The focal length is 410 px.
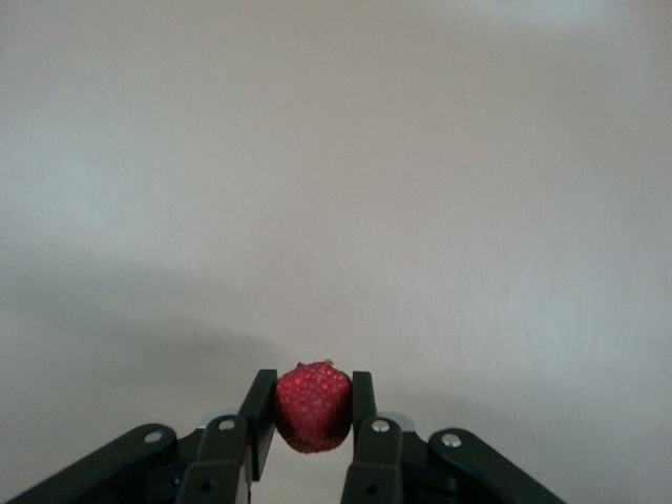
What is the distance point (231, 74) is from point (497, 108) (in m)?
0.202

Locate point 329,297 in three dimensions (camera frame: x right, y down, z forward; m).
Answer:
(-0.007, 0.029, 0.286)

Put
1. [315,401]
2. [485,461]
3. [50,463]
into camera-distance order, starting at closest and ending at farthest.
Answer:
[485,461]
[315,401]
[50,463]

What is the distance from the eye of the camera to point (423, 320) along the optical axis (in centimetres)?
28.9

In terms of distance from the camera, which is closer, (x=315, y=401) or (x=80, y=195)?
(x=315, y=401)

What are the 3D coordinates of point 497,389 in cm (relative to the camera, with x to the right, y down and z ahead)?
(11.2, 9.4, 28.7)

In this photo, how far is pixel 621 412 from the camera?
0.291 meters

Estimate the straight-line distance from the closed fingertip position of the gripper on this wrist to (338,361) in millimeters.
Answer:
119

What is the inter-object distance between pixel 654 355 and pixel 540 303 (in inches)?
3.67

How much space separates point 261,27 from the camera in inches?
12.01

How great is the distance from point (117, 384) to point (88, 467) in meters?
0.197

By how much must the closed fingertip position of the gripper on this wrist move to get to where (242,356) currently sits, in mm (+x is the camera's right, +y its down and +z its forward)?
(-56, 6, 113)

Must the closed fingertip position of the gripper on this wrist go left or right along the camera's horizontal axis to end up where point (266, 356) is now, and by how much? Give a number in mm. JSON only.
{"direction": "left", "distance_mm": 40}

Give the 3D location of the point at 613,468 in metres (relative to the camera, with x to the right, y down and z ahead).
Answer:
(0.194, 0.150, 0.286)

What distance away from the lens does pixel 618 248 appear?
30.3cm

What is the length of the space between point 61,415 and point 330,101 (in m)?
0.284

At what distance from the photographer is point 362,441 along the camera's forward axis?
0.364 ft

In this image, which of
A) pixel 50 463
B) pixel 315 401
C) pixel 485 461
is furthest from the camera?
pixel 50 463

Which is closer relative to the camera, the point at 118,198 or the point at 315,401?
the point at 315,401

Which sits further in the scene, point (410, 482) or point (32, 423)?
point (32, 423)

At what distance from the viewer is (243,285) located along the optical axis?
0.283m

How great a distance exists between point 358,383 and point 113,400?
20.5 cm

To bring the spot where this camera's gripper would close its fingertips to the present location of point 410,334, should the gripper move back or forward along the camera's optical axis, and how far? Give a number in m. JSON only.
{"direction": "forward", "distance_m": 0.123}

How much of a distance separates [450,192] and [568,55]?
0.150 m

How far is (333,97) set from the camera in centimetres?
30.2

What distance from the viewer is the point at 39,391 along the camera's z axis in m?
0.267

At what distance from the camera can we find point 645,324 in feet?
0.979
